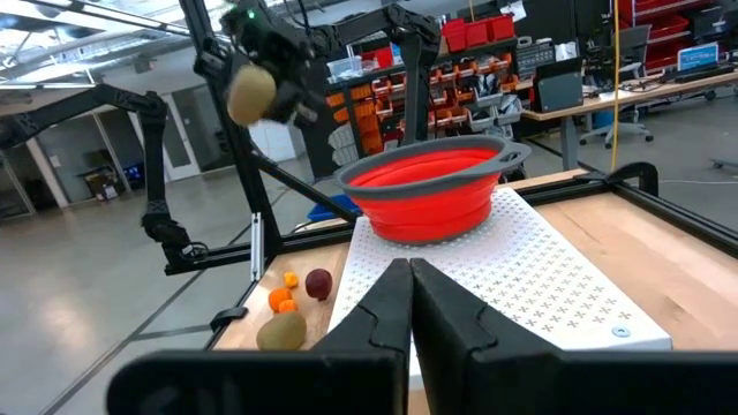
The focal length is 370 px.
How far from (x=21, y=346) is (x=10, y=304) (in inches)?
50.36

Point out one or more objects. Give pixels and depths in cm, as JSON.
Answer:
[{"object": "polished concrete floor", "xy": [68, 287], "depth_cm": 378.2}]

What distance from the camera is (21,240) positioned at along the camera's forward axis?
5371 mm

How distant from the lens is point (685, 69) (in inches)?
93.00

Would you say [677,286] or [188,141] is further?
[188,141]

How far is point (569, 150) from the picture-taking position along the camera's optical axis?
8.909ft

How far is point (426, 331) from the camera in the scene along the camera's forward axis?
0.267ft

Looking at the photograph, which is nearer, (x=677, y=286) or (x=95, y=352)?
(x=677, y=286)

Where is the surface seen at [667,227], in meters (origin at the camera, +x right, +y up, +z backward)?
(0.463, -0.024, -0.579)

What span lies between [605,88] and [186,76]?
554.8 centimetres

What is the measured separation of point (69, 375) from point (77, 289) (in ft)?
5.668

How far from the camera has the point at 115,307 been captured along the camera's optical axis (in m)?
3.095

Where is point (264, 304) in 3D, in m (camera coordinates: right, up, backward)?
(-0.188, -0.161, -0.647)

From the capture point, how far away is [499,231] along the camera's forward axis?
0.389m

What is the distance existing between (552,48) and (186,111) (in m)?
5.327

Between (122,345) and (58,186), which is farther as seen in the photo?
(58,186)

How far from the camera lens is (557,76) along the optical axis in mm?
2227

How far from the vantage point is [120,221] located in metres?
5.373
